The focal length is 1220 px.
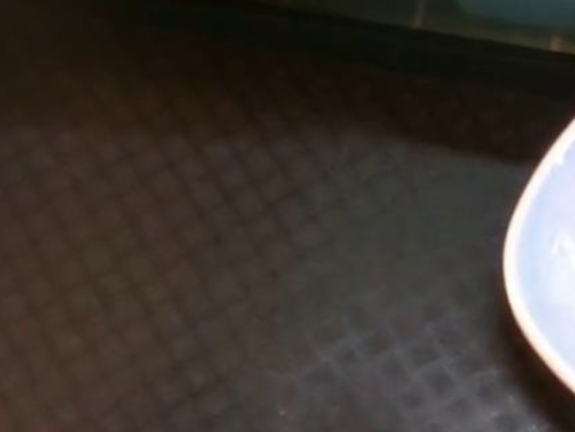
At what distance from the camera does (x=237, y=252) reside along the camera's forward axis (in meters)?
0.40

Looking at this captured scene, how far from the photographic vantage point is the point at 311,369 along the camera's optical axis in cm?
37.7

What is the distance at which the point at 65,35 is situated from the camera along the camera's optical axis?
43.9cm

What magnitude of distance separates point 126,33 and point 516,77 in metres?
0.14

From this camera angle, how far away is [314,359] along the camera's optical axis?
14.89 inches

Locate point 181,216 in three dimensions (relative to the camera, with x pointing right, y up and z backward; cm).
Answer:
(-3.4, 0.0, -40.6)

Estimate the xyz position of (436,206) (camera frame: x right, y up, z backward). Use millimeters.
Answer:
(48, 3, -390)

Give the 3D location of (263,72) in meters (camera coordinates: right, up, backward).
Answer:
(-0.008, 0.049, -0.419)

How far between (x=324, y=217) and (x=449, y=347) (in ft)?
0.20

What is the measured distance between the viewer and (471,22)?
1.346ft

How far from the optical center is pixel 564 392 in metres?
0.36

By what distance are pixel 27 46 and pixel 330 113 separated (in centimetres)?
11.3

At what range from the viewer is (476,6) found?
39.5 cm

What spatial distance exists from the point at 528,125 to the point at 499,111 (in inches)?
0.42

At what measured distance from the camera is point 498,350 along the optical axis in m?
0.37

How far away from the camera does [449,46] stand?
40.5 cm

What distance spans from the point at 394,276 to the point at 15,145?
141 millimetres

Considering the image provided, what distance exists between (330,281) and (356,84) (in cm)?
6.9
